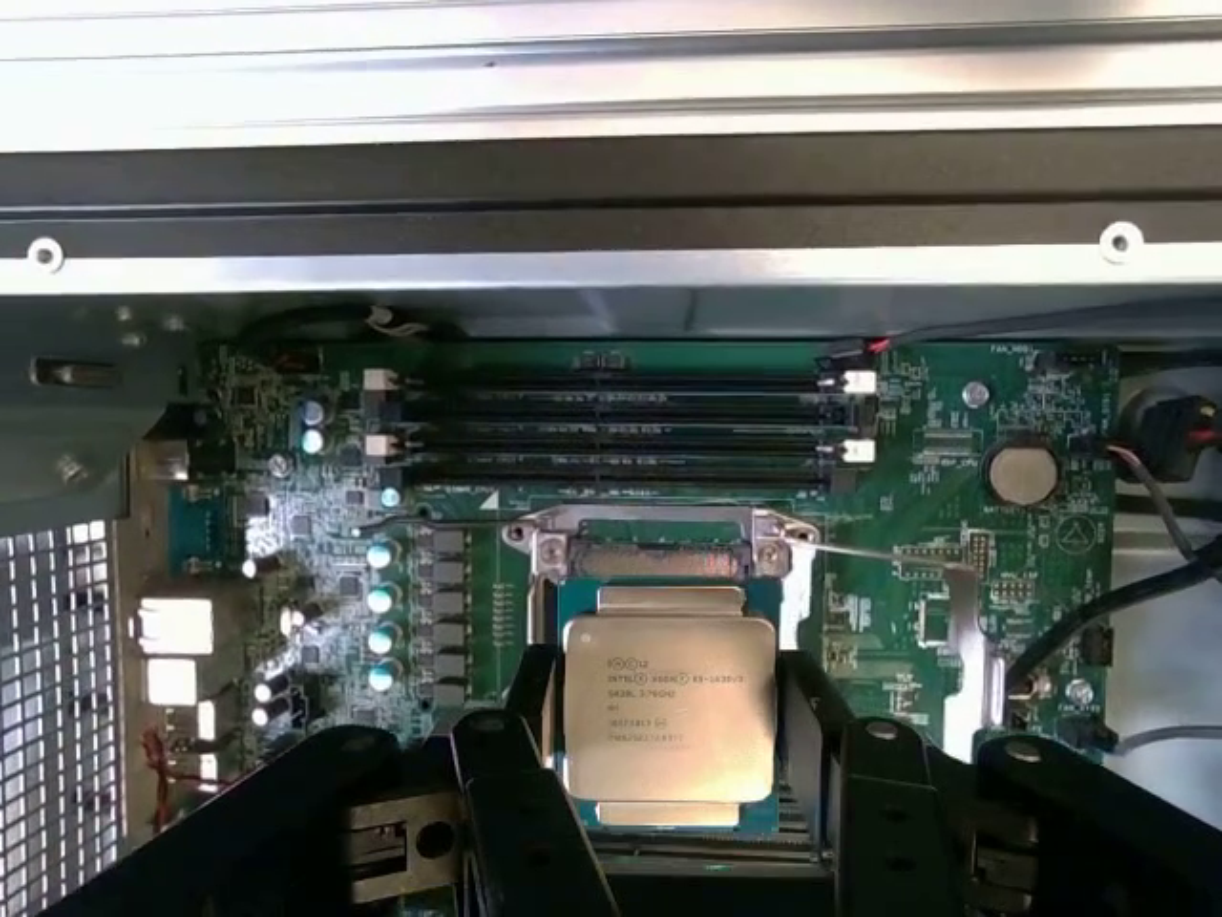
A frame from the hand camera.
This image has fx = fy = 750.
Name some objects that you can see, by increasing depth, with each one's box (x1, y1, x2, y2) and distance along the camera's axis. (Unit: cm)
black cable: [867, 296, 1218, 353], 17.4 cm
black cable: [1104, 443, 1222, 583], 20.7 cm
black cable: [233, 302, 370, 346], 20.9 cm
black cable: [1006, 537, 1222, 693], 21.0 cm
metal CPU socket bracket: [502, 504, 821, 650], 23.7 cm
black RAM slot: [416, 443, 832, 472], 24.6 cm
black RAM slot: [426, 380, 844, 399], 24.7 cm
green motherboard: [170, 338, 1117, 743], 25.3 cm

